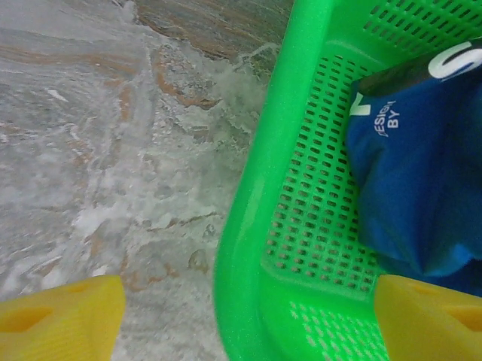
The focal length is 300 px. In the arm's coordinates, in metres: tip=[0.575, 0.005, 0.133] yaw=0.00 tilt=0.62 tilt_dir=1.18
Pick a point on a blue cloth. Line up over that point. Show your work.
Blue cloth: at (414, 150)
Where the gripper would land: (240, 283)
Offset right in the picture ≈ 0.130 m
Offset up in the picture ≈ 0.067 m
Picture right, in the arm's axes = (cos(yaw), sin(yaw)) = (cos(0.00), sin(0.00)) = (1.000, 0.000)
Picture up, in the arm's axes = (-sin(yaw), cos(yaw)) = (0.000, 1.000)
Move = offset right · picture right + offset up · picture up = 0.130 · (1.000, 0.000) + 0.067 · (0.000, 1.000) = (0.130, 0.067) m
Goal = tip + move = (0.575, 0.005) + (0.130, 0.067) = (0.705, 0.072) m
Distance to move = √(0.130² + 0.067²) = 0.146 m
Already lined up (within 0.02 m)? 0.146 ≥ 0.02, so no
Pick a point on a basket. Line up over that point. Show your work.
Basket: at (295, 276)
Where the gripper would land: (240, 283)
Offset right in the picture ≈ 0.063 m
Offset up in the picture ≈ -0.018 m (measured parallel to the ground, though from here the point appears above the landing spot)
Picture right, in the arm's axes = (cos(yaw), sin(yaw)) = (cos(0.00), sin(0.00)) = (1.000, 0.000)
Picture up, in the arm's axes = (-sin(yaw), cos(yaw)) = (0.000, 1.000)
Move = offset right · picture right + offset up · picture up = 0.063 · (1.000, 0.000) + (-0.018) · (0.000, 1.000) = (0.063, -0.018) m
Goal = tip + move = (0.575, 0.005) + (0.063, -0.018) = (0.638, -0.013) m
Distance to move = √(0.063² + (-0.018)²) = 0.066 m
Already lined up (within 0.02 m)? 0.066 ≥ 0.02, so no
